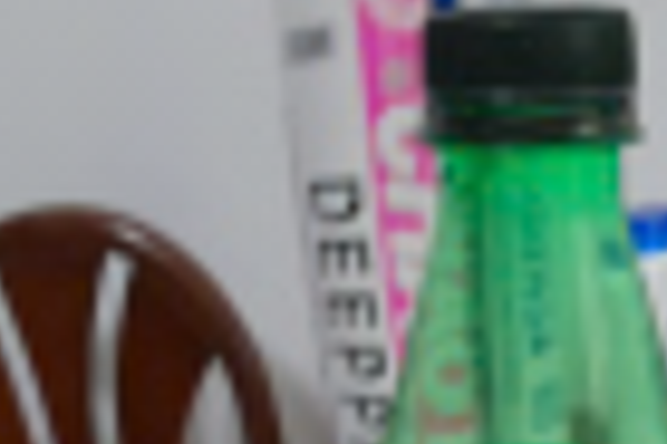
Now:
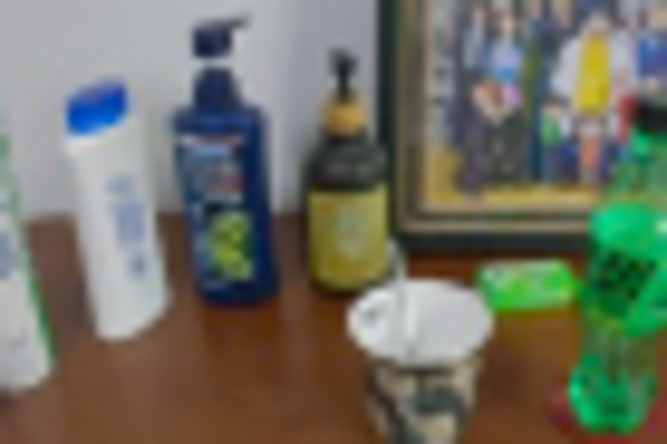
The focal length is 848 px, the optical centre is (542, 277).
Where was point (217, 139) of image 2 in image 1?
out of view
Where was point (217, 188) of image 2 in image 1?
out of view
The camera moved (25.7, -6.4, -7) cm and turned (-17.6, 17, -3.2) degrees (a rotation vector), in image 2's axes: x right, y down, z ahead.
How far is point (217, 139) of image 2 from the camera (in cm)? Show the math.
In image 1: out of view, so can't triangulate
Depth ~ 61.8 cm
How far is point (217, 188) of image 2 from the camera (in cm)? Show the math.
In image 1: out of view, so can't triangulate
Depth ~ 63.8 cm
